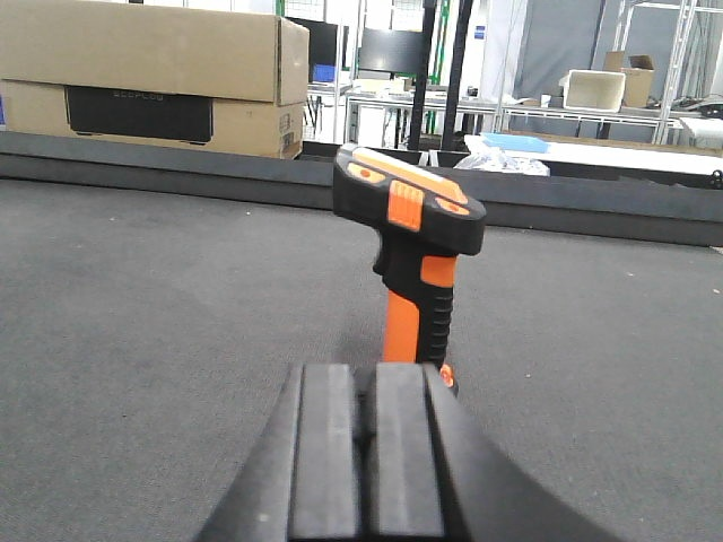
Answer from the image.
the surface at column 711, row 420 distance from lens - 424 mm
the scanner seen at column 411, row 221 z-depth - 333 mm
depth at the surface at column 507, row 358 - 498 mm
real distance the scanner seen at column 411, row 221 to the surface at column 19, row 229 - 625 mm
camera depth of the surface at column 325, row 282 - 639 mm
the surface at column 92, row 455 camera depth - 349 mm
